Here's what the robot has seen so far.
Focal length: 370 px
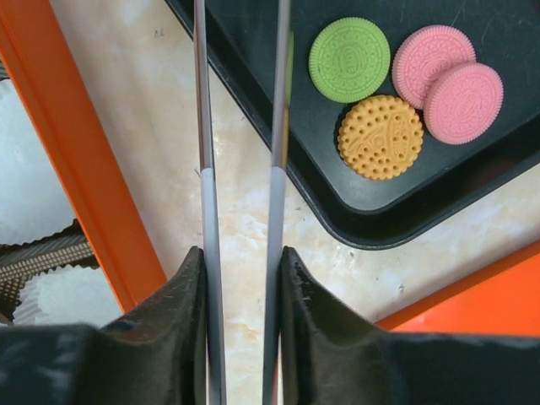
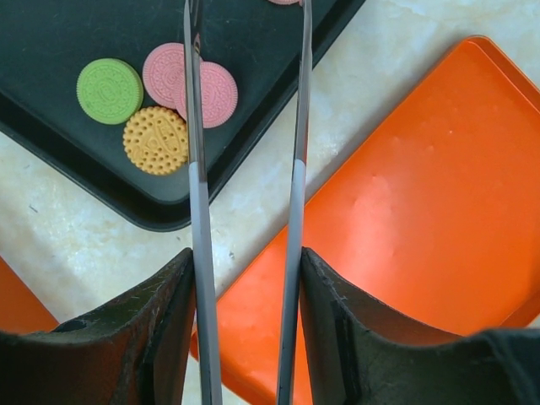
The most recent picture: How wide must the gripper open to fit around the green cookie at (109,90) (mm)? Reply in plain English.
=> I'd put it at 47 mm.
